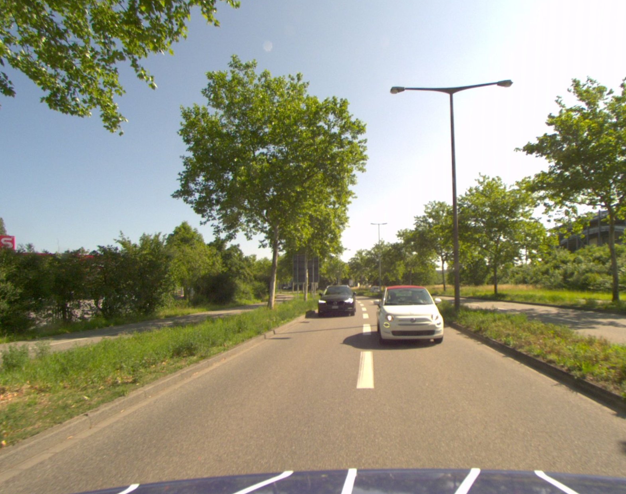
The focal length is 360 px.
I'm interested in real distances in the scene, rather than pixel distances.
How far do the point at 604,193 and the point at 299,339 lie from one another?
20704 millimetres

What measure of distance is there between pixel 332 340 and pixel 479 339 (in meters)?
4.20

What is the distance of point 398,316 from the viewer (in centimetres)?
970

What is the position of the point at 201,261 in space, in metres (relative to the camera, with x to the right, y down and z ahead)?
(-7.88, 1.21, 27.53)

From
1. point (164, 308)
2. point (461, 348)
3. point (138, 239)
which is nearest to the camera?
point (461, 348)

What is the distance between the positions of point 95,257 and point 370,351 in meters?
15.5

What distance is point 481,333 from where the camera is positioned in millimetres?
9226

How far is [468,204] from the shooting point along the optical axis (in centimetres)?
3336

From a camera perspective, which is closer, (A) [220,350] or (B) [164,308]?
(A) [220,350]

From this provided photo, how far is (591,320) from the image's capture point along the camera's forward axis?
1312cm

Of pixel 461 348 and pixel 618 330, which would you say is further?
pixel 618 330

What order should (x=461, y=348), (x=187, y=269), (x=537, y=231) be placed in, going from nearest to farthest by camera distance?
(x=461, y=348) → (x=187, y=269) → (x=537, y=231)

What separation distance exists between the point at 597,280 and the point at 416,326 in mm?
39306

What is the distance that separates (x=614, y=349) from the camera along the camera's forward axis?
294 inches

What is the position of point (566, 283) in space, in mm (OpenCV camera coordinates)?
(32185, 4563, 42422)

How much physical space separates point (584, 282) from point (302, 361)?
43.5 meters

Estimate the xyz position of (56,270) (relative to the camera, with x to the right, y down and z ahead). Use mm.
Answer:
(-10027, 1047, 15707)

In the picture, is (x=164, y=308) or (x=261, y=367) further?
(x=164, y=308)

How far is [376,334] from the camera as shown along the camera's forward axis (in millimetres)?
11445

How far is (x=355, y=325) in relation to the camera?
14750mm

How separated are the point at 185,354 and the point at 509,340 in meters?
7.29

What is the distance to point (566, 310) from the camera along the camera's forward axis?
1784 cm

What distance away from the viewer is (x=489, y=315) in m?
11.4
